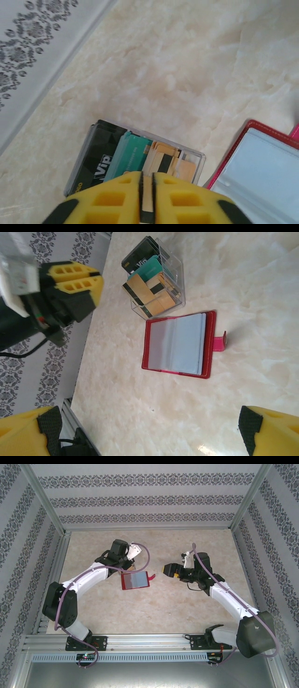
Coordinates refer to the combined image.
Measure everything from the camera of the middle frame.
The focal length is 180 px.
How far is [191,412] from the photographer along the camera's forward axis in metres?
0.280

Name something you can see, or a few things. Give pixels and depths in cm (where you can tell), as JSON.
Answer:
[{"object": "clear box", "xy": [174, 283]}, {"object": "card holder", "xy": [180, 344], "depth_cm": 31.1}]

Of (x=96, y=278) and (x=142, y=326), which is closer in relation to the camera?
(x=96, y=278)

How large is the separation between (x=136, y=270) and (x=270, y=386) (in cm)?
29.8

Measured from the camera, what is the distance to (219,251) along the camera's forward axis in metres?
0.295

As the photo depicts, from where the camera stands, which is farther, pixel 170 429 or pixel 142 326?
pixel 142 326

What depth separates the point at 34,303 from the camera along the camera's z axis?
19.8cm

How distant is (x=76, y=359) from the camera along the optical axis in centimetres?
76.8

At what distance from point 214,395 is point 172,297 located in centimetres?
18.0

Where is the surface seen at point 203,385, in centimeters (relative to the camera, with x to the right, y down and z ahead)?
(8.1, 5.9, 27.2)

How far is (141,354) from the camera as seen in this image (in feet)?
1.331

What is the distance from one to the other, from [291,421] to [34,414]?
0.108m

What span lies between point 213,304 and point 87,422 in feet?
1.613

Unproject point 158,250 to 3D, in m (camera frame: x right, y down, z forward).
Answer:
(0.017, -0.173, 0.332)

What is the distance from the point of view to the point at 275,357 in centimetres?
20.8

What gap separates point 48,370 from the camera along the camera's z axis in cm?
71.0

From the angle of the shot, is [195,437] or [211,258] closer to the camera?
[195,437]

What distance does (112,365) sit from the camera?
49.8cm
